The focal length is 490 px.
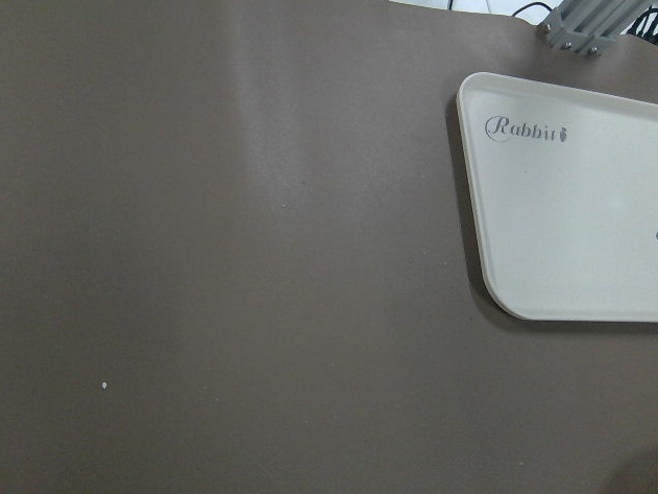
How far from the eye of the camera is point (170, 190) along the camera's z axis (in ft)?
1.060

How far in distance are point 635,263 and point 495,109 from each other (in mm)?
178

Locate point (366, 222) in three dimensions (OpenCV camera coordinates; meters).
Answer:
(0.027, -0.018, 0.355)

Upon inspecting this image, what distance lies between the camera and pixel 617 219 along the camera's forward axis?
42.2cm

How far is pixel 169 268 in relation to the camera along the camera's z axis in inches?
11.98

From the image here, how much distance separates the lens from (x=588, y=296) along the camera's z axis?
0.383 metres

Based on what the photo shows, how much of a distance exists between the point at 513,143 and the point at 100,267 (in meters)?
0.340

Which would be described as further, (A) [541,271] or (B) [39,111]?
(A) [541,271]

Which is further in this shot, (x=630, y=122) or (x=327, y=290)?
(x=630, y=122)

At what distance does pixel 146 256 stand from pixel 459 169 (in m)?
0.249

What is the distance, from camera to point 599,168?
439 millimetres

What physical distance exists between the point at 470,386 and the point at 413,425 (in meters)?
0.051

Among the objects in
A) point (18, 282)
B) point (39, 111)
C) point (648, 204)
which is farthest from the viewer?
point (648, 204)

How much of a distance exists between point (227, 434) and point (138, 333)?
79mm

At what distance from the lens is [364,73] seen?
15.99 inches

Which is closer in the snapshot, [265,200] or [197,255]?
[197,255]

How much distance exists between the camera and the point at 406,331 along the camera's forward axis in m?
0.333

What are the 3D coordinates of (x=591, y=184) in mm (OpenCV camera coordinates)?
(233, -56, 430)

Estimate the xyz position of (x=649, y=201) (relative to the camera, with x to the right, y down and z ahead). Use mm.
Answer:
(293, -42, 441)

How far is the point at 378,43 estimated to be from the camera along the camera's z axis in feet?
1.389

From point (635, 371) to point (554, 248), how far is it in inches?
4.40

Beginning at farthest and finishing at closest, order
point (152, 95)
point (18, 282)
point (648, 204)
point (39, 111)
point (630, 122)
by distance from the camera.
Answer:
point (630, 122) → point (648, 204) → point (152, 95) → point (39, 111) → point (18, 282)

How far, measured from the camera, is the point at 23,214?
0.961ft
